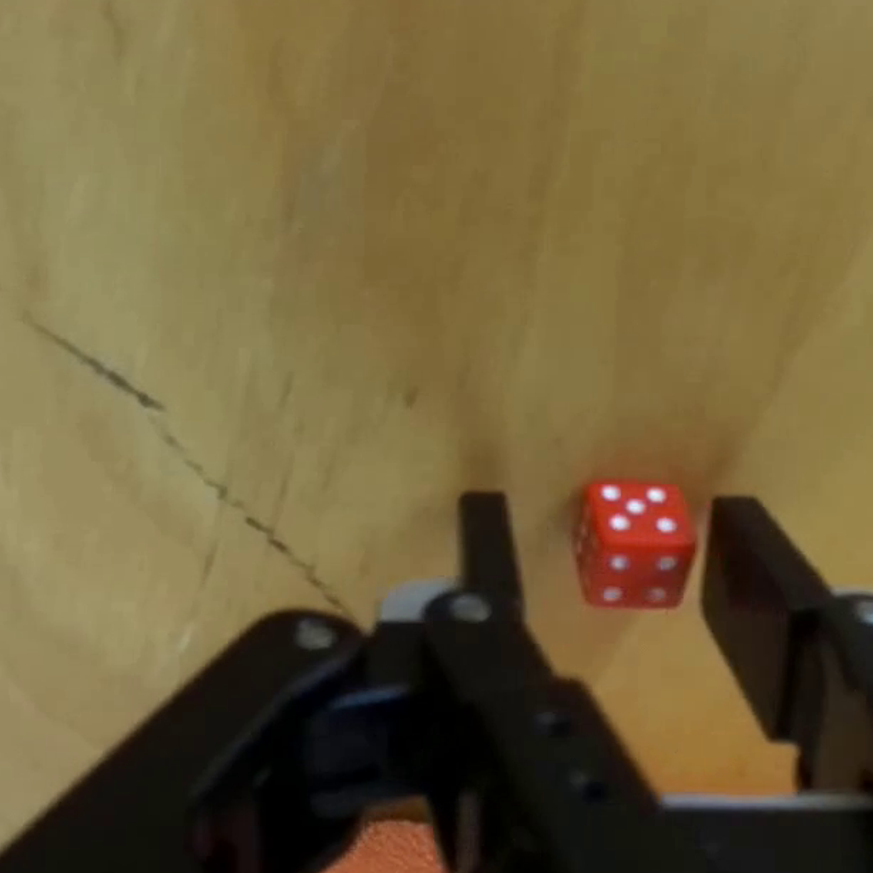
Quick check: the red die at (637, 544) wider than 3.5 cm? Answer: No.
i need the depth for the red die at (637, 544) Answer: The depth is 0.163 m.
